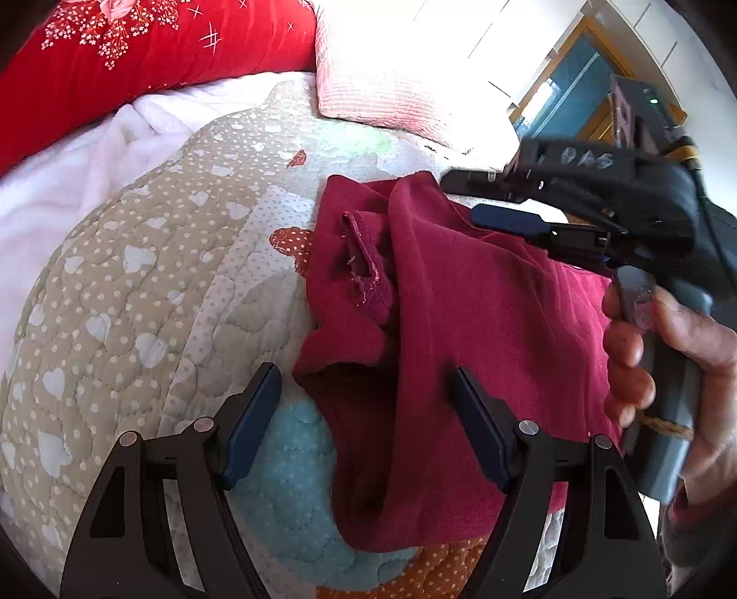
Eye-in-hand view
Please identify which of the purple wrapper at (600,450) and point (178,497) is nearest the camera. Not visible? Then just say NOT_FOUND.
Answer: NOT_FOUND
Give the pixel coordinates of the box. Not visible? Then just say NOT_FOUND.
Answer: NOT_FOUND
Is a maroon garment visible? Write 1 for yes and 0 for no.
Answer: 1
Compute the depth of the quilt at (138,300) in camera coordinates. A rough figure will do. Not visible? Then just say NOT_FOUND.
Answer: About 9 cm.
